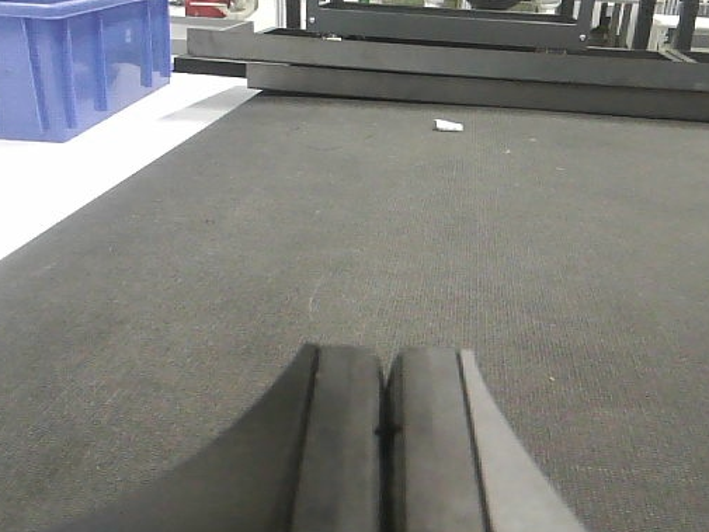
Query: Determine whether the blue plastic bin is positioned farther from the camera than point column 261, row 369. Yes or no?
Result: Yes.
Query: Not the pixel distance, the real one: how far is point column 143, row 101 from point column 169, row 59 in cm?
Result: 15.6cm.
